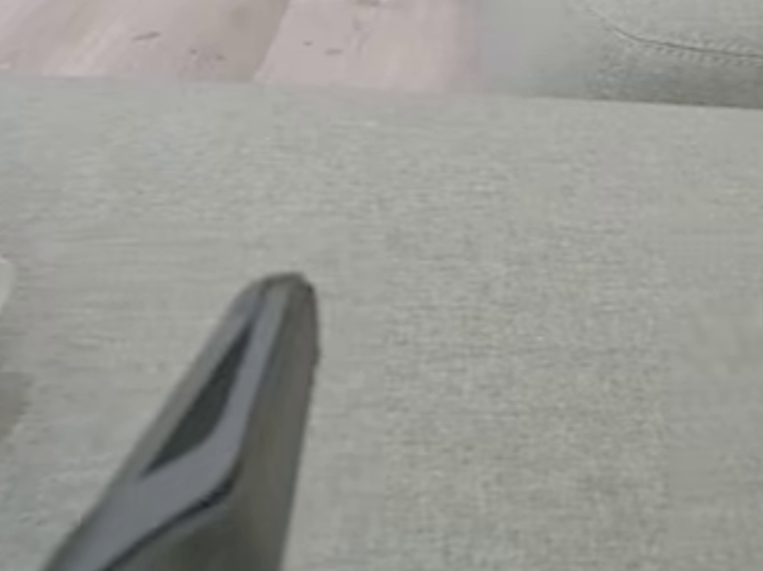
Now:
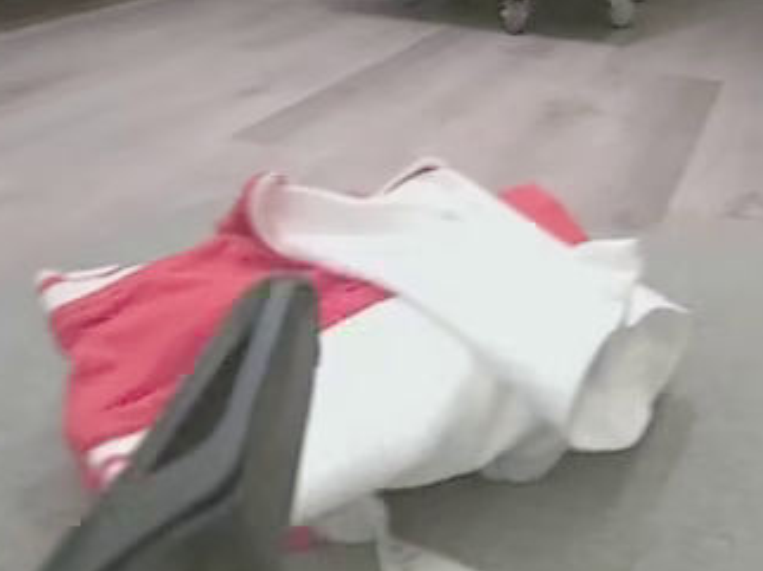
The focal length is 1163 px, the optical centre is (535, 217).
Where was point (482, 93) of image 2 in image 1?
out of view
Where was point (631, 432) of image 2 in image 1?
out of view
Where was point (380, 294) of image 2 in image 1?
out of view
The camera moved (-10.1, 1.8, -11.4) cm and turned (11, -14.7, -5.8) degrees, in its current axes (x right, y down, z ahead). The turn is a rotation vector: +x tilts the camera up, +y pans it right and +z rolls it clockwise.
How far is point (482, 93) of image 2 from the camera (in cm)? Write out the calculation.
Match in image 1: out of view, so can't triangulate
Estimated depth ≈ 228.6 cm
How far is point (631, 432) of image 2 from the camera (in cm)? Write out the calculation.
Match in image 1: out of view, so can't triangulate
Estimated depth ≈ 31.5 cm
